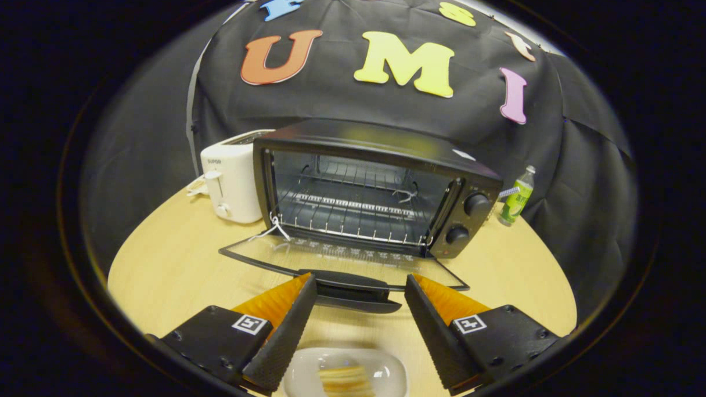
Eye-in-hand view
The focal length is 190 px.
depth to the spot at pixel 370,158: 19.5 cm.
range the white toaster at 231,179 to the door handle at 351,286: 24.9 cm.
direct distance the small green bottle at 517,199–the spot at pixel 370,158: 42.0 cm.
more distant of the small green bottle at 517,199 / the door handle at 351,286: The small green bottle.
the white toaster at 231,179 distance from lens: 25.3 cm.
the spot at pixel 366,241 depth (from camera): 28.8 cm.
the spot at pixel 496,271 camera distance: 24.8 cm.
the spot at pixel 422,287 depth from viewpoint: 11.3 cm.
